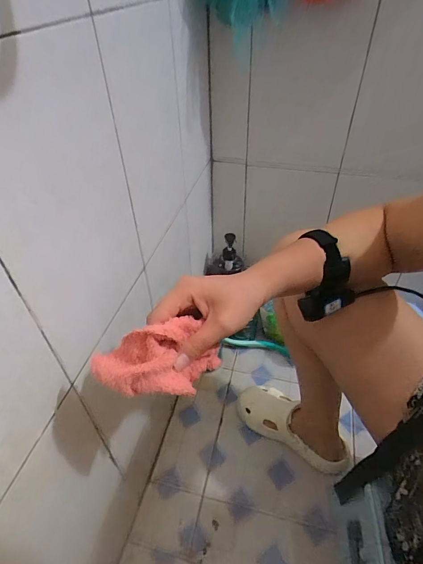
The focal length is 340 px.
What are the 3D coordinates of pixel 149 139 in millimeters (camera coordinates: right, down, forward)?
(-128, -292, 705)

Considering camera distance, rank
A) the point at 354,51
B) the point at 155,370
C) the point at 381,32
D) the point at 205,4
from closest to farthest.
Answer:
the point at 155,370
the point at 381,32
the point at 205,4
the point at 354,51

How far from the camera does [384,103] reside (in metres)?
0.673

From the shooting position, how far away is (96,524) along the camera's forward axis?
0.507 m

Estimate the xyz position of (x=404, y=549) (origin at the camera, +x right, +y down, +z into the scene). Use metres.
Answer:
(0.228, 0.315, 0.405)

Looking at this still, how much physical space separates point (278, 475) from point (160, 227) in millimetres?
628

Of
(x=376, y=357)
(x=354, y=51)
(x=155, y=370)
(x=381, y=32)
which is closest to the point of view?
(x=155, y=370)

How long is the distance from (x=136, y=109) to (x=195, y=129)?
0.150 m

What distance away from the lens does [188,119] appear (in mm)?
716

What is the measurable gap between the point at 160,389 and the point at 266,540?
55.6 cm

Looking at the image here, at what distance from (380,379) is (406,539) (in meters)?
0.184

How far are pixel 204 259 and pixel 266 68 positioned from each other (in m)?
0.470

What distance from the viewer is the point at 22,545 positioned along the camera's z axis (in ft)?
1.094

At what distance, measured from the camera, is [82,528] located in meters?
0.471

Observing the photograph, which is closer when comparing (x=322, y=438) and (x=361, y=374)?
(x=361, y=374)

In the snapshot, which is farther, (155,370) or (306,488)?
(306,488)

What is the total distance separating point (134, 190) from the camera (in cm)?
78.2

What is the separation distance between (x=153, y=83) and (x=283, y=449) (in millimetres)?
792

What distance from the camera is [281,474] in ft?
2.434

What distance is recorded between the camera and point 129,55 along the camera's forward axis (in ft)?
1.741

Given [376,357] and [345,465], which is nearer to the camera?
[376,357]

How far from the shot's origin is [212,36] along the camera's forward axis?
2.053 feet

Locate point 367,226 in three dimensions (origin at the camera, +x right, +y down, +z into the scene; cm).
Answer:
(19.5, -7.0, 43.1)
